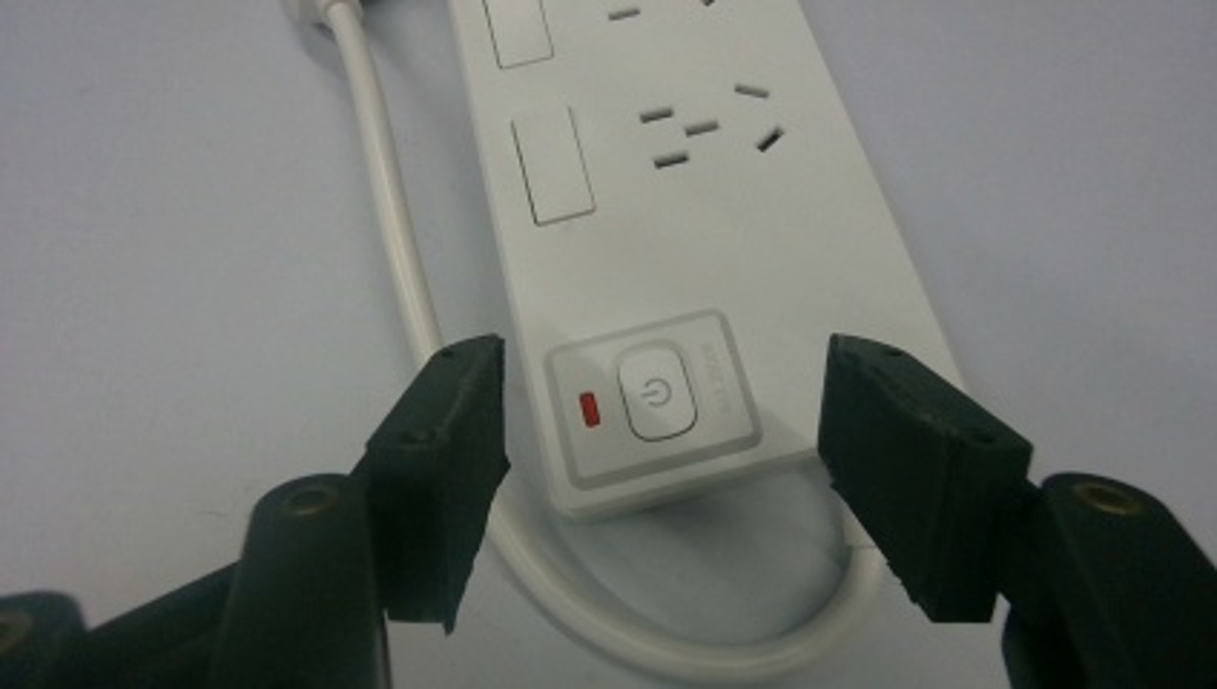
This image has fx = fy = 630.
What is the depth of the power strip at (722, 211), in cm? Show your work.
Real span ≈ 8.3 cm
Endpoints: (502, 264), (873, 175)
Span in pixels = √((873 - 502)² + (264 - 175)²) = 382 px
Distance from the camera = focal length · real span / span in pixels = 630 · 8.3 / 382 = 13.7 cm
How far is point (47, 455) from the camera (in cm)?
15.4
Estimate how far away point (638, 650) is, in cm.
12.5
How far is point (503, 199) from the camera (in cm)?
14.0
